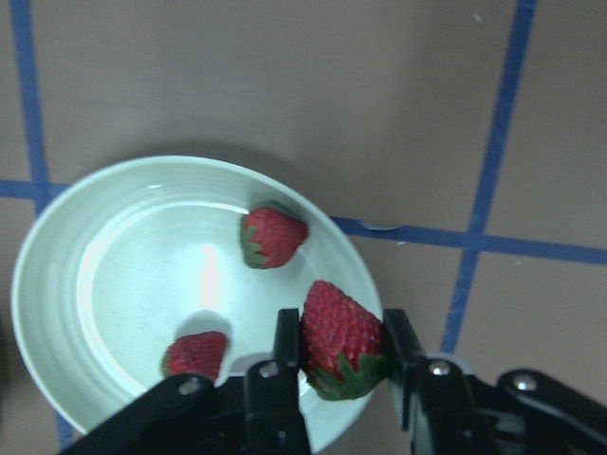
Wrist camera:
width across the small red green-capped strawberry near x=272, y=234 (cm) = 3
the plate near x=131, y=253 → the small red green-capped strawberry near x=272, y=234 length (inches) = 3
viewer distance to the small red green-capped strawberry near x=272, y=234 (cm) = 21
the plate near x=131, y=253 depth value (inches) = 10
